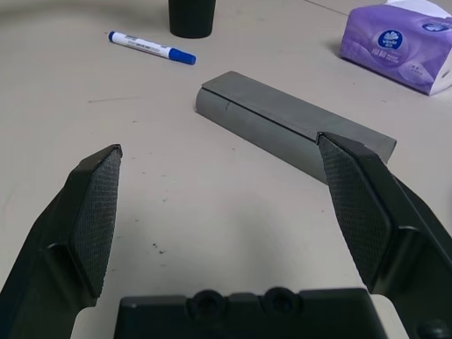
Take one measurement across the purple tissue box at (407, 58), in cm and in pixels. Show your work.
Physical size ≈ 7.8 cm
Edges: (401, 83), (420, 13)
Size in the image = sqrt((420 - 401)^2 + (83 - 13)^2) = 73 px
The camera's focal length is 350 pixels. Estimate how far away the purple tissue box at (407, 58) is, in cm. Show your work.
Distance from the camera = focal length * physical size / size in the image = 350 * 7.8 / 73 = 37.4 cm
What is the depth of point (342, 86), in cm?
38.4
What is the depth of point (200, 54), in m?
0.443
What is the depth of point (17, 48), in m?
0.431
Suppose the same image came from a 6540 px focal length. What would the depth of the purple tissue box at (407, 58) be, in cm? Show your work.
Distance from the camera = focal length * physical size / size in the image = 6540 * 7.8 / 73 = 698.8 cm
